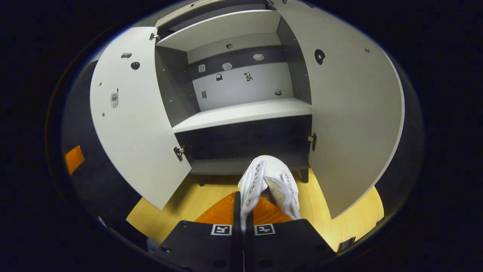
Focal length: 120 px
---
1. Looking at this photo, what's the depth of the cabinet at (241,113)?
Roughly 39.0 centimetres.
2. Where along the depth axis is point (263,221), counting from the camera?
Around 7.1 centimetres.
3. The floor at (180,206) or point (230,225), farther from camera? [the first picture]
I'd go with the floor at (180,206).
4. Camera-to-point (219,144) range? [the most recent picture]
The camera is 65.2 centimetres from point (219,144).
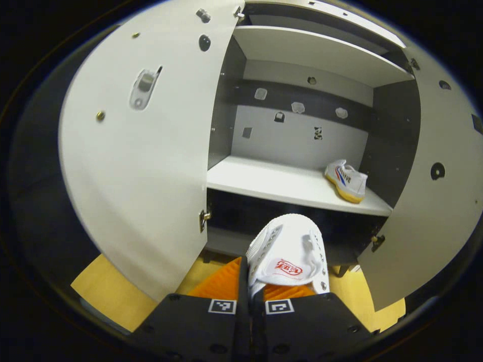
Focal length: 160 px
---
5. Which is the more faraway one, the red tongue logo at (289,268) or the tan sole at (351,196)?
The tan sole, I'd say.
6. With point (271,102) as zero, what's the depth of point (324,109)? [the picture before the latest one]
Depth difference is -26.0 centimetres.
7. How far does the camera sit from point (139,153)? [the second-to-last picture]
24.4 centimetres from the camera.
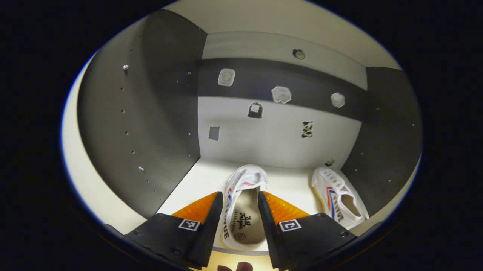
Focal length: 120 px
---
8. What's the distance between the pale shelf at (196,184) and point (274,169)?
About 21.9 centimetres apart.
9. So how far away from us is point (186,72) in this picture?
It's 19.6 centimetres away.
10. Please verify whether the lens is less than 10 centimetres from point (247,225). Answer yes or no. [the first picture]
Yes
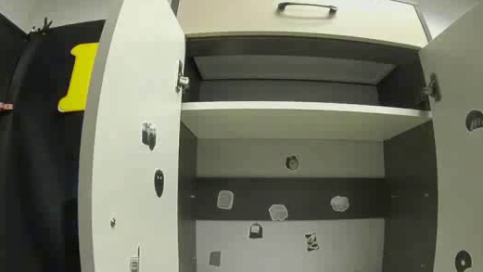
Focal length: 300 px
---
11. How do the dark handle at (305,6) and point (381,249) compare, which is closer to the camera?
The dark handle at (305,6) is closer.
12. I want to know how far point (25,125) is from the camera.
Looks like 85.9 centimetres.
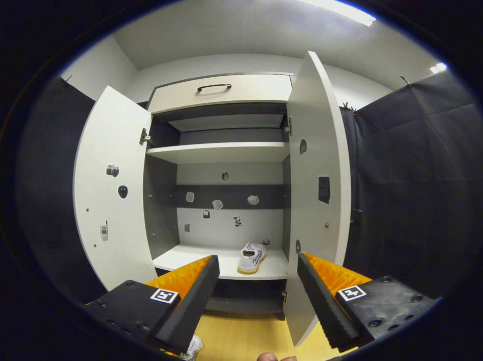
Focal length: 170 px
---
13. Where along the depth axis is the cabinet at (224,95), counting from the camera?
Its depth is about 45.6 centimetres.
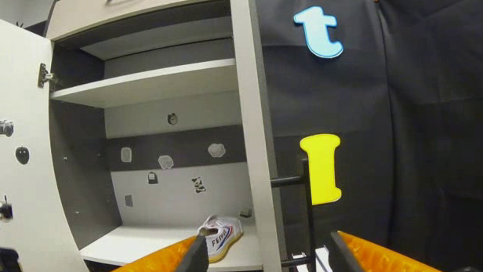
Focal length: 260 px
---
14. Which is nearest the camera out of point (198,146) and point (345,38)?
Point (198,146) is the nearer one.
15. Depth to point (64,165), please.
It's roughly 52.0 centimetres from the lens.
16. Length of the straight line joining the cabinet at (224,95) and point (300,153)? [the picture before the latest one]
Straight line: 33.2 centimetres.
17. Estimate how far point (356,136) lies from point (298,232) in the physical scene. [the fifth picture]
Best guess: 109.6 centimetres.
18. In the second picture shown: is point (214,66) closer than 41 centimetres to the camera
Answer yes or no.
Yes
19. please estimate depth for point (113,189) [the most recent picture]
Approximately 74.2 centimetres.
